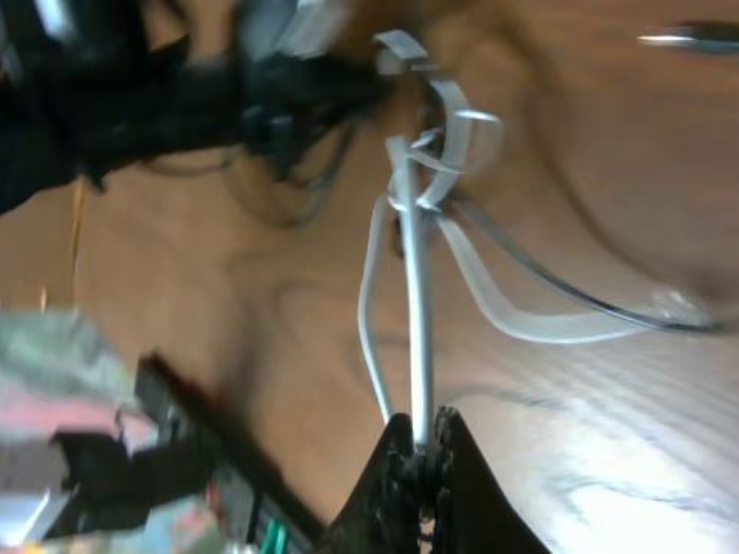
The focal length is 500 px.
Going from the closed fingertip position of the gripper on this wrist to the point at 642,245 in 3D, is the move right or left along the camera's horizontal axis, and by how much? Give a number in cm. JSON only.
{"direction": "right", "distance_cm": 13.4}

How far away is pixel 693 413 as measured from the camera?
23.1cm

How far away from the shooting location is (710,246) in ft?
0.74

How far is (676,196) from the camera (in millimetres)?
236

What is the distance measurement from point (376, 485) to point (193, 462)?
50.8 centimetres

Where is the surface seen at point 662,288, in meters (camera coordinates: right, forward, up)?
(0.149, 0.241, -0.006)

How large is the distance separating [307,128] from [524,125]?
0.486 feet

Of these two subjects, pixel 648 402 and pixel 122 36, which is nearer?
pixel 648 402

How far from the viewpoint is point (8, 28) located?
0.25 metres

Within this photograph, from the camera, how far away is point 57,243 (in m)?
0.90

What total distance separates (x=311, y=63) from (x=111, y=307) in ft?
2.02

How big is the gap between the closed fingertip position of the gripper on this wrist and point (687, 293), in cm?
20.5

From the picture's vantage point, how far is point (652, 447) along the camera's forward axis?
0.806ft

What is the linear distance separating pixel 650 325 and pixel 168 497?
449 millimetres

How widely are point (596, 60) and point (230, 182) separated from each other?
389 millimetres

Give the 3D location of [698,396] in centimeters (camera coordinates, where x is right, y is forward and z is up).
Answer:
(16.1, 23.0, -5.9)

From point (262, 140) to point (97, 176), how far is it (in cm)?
9.9

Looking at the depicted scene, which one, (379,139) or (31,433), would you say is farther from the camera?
(31,433)

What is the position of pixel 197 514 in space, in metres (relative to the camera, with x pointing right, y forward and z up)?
(-0.172, 0.521, -0.241)

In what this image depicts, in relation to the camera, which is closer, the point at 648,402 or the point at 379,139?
the point at 648,402

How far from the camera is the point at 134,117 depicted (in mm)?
293

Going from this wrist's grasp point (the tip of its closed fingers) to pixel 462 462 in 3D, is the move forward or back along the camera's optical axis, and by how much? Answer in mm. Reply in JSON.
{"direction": "back", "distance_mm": 26}

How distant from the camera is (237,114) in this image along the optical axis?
32.0 cm

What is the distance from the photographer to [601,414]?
0.27 metres

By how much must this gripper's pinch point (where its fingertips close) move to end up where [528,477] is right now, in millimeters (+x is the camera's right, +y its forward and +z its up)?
(89, 202, -88)

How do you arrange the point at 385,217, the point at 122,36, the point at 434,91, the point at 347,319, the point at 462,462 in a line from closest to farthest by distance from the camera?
the point at 462,462
the point at 122,36
the point at 434,91
the point at 385,217
the point at 347,319

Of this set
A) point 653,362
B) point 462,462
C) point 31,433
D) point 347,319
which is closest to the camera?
point 462,462
